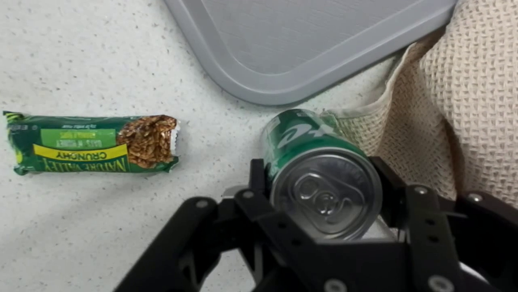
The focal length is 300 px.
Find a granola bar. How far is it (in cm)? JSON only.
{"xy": [93, 144], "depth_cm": 21.1}
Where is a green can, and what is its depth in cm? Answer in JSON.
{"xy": [324, 178], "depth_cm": 14.2}
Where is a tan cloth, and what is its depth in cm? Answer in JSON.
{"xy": [473, 101], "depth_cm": 16.0}
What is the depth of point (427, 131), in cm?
19.2
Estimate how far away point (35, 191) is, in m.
0.250
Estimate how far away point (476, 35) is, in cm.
16.9
